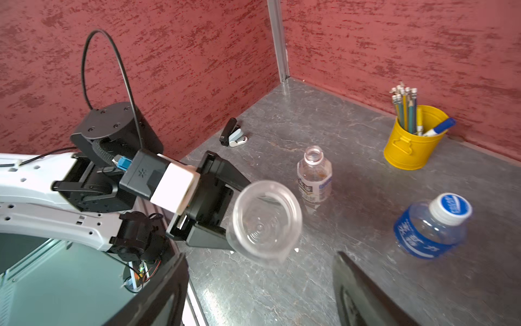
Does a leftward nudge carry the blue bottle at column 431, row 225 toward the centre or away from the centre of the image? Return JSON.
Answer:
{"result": "toward the centre"}
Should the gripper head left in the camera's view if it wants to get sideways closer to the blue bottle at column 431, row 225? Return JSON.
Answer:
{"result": "no"}
